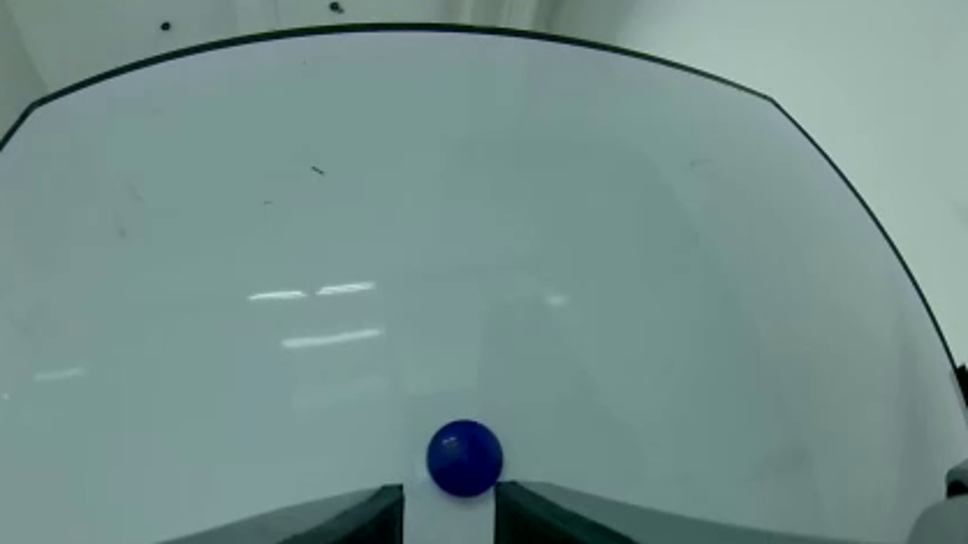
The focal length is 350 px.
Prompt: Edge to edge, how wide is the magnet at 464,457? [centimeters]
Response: about 2.8 centimeters

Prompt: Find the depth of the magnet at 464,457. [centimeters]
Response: about 12.2 centimeters

